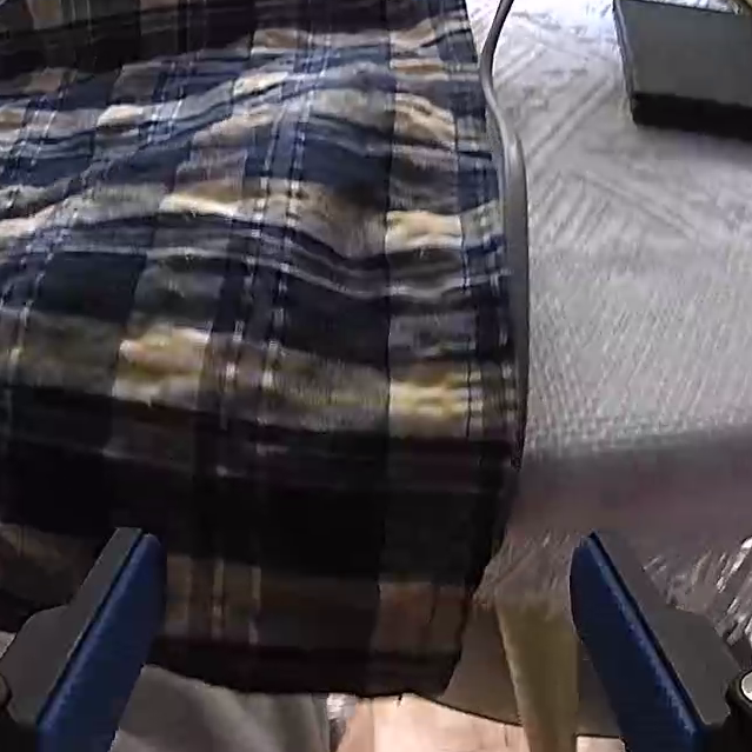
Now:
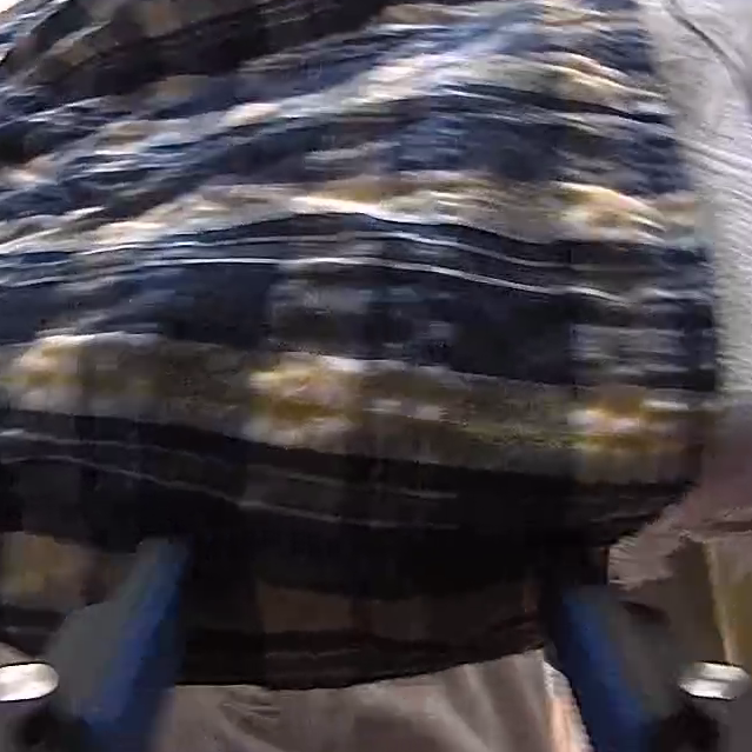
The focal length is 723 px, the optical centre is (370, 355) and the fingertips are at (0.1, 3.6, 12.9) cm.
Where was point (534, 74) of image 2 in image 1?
[377, 111]
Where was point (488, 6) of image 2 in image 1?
[347, 38]
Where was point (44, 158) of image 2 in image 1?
out of view
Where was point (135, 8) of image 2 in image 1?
out of view
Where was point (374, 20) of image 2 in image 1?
[242, 40]
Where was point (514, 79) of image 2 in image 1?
[359, 114]
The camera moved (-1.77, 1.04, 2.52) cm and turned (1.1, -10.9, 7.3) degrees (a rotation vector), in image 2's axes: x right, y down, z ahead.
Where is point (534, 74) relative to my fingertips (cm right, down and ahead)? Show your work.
In image 1: (377, 111)
Lens distortion: too large to triangulate
Depth by eye ≈ 14.2 cm
Right of the camera ≈ 3.5 cm
Down from the camera ≈ -6.0 cm
Offset = (right, down, depth) − fingertips = (3.5, -6.0, 14.2) − (0.1, 3.6, 12.9) = (3.4, -9.6, 1.3) cm
Would closing now pinch that exact spot? no
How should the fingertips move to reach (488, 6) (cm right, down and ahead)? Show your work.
In image 1: (347, 38)
Lens distortion: too large to triangulate
Depth by eye ≈ 21.0 cm
Right of the camera ≈ 3.8 cm
Down from the camera ≈ -11.2 cm
Offset = (right, down, depth) − fingertips = (3.8, -11.2, 21.0) − (0.1, 3.6, 12.9) = (3.7, -14.8, 8.1) cm
Would closing now pinch that exact spot? no
